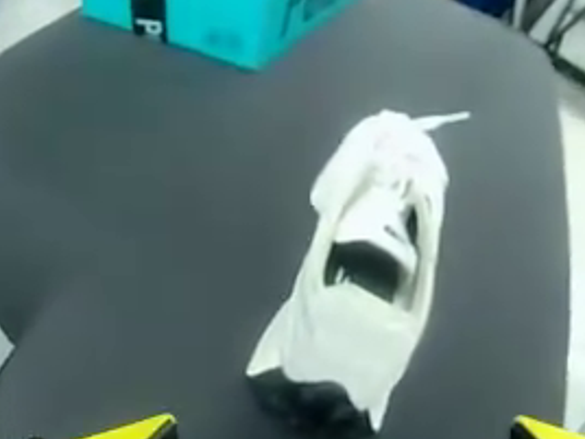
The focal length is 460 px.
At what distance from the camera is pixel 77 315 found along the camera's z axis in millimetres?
287

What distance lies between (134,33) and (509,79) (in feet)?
1.904

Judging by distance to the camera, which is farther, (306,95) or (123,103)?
(306,95)

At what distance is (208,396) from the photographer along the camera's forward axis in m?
0.271

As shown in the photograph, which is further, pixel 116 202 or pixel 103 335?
pixel 116 202

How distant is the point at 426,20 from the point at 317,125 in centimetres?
44.7

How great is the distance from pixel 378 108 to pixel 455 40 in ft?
1.093

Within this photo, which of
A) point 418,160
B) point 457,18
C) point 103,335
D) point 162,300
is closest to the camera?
point 103,335

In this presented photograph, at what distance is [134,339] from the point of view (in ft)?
0.936

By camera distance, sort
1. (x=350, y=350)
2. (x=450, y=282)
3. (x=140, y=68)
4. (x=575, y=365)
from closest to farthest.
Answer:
1. (x=350, y=350)
2. (x=450, y=282)
3. (x=140, y=68)
4. (x=575, y=365)

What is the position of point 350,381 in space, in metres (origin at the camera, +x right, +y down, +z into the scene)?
(0.027, 0.077, 0.210)

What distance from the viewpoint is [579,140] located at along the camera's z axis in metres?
2.219

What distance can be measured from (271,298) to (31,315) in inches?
6.87

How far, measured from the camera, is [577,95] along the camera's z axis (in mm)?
2639

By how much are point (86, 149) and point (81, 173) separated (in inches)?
1.22

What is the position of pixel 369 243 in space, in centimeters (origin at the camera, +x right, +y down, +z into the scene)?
(4.5, 1.4, 26.4)

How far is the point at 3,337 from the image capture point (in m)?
0.248

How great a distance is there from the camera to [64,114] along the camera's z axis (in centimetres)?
41.4

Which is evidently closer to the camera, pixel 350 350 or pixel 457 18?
pixel 350 350

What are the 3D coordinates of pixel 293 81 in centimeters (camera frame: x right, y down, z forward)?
(-0.1, -15.9, 51.8)

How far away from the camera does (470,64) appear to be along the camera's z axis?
0.675m

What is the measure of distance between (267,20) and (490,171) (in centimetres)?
30.0

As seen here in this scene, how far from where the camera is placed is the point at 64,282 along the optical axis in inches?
11.83
